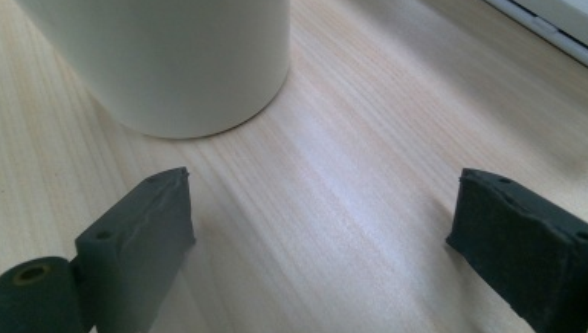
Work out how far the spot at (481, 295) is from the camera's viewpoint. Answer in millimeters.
95
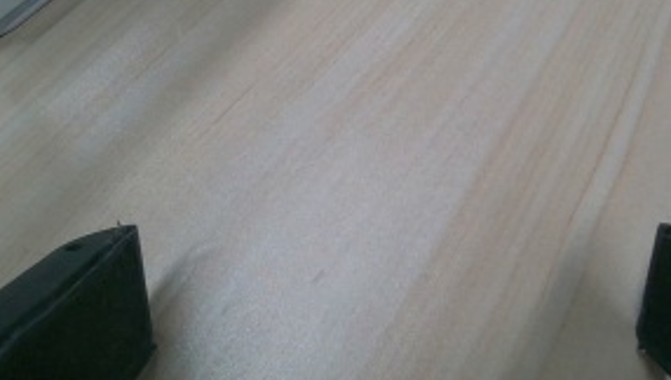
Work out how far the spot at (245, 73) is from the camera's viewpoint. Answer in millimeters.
168
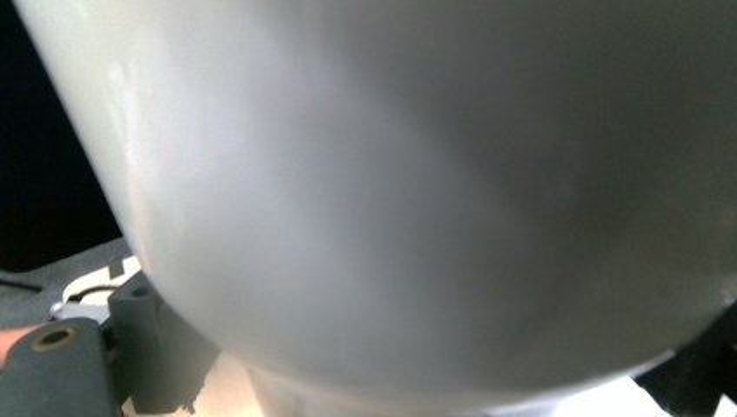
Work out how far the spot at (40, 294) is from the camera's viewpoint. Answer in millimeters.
1466
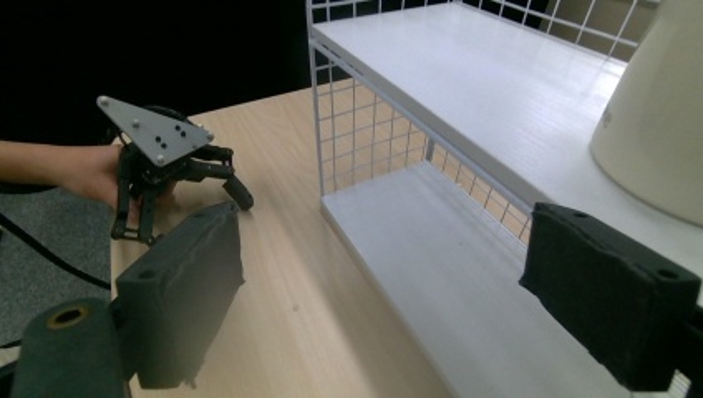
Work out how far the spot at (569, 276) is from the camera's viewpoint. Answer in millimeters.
80
